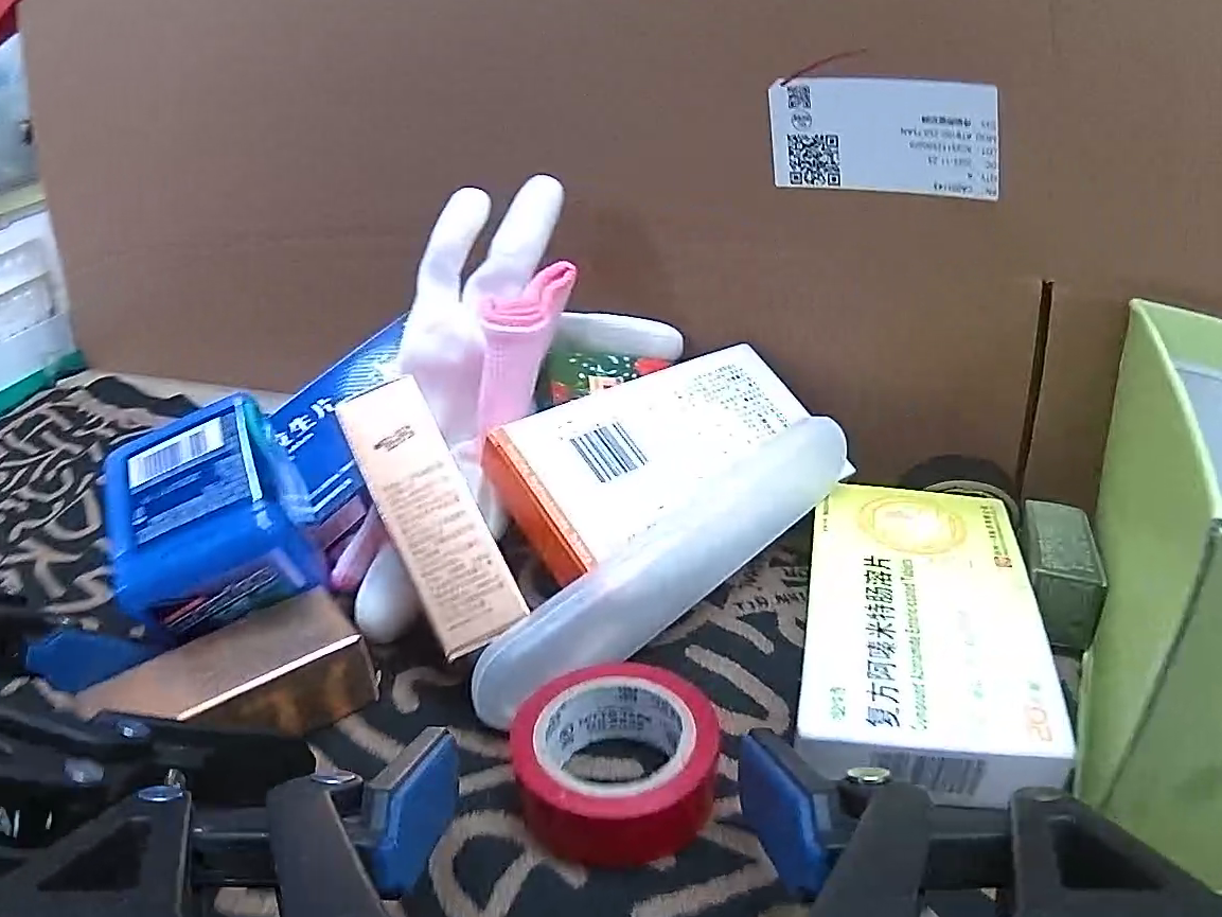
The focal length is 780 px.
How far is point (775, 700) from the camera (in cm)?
19.8
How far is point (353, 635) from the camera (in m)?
0.195
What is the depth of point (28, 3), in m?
0.363
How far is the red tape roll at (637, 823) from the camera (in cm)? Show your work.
Physical span: about 4.2 cm
Opposite edges: (513, 765), (715, 765)
Apparent span = 715 - 513 = 202 px
Depth = focal length * physical span / apparent span = 780 * 4.2 / 202 = 16.2 cm
